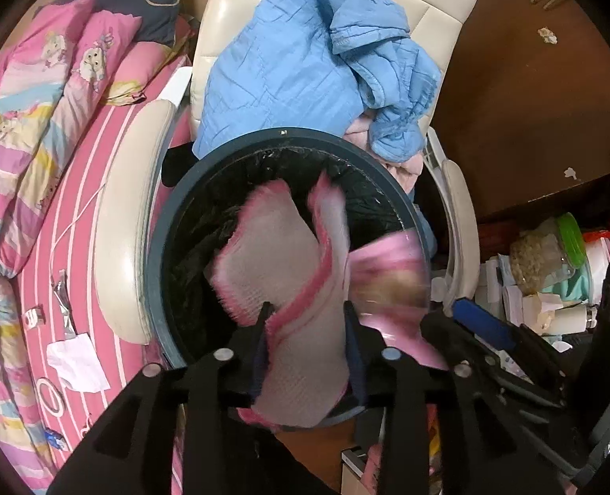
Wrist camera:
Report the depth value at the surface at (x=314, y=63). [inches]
about 8.5 in

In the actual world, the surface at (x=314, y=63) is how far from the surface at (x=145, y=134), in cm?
about 21.9 cm

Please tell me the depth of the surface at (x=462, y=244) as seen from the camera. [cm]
about 39.8 cm

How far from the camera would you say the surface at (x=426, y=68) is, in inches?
about 8.1 in

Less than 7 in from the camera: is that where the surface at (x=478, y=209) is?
no

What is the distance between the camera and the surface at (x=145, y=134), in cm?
about 23.0 cm

